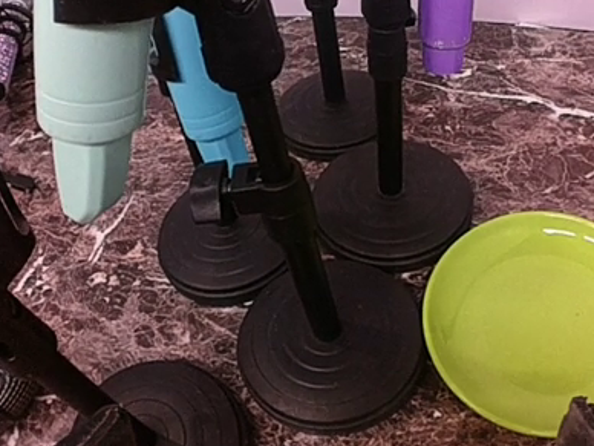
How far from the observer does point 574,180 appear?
1.154ft

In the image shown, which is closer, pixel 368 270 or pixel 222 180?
pixel 222 180

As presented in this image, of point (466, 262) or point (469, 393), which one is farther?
point (466, 262)

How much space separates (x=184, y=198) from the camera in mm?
388

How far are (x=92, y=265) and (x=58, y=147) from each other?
0.873 ft

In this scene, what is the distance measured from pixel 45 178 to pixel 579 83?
1.676 ft

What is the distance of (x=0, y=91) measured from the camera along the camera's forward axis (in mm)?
547

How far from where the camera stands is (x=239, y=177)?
0.199 metres

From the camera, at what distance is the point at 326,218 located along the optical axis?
352mm

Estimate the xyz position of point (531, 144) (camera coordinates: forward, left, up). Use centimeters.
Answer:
(38.3, -18.6, 6.0)

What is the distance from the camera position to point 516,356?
27.3cm

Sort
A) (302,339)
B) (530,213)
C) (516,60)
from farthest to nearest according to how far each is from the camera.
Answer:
1. (516,60)
2. (530,213)
3. (302,339)

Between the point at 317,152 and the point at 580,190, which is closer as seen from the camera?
the point at 580,190

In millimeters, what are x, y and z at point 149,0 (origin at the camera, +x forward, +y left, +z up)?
(111, 35, 51)

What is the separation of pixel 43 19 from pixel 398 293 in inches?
9.76

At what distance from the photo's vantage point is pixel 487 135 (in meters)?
0.398

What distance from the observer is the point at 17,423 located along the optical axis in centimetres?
30.5

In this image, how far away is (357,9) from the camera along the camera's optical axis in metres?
0.577

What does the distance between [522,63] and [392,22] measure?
0.868 ft

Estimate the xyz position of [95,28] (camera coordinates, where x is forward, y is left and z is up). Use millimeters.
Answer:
(111, 48, 44)

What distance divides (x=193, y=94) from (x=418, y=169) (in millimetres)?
188

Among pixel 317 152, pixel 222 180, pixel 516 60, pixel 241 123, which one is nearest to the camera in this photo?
pixel 222 180
